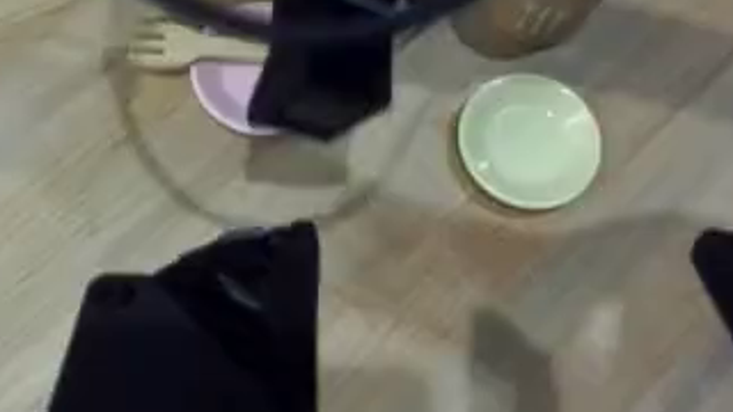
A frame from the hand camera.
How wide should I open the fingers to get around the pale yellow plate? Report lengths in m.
~0.080m
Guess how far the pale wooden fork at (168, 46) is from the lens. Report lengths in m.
~0.459m
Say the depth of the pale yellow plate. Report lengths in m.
~0.466m
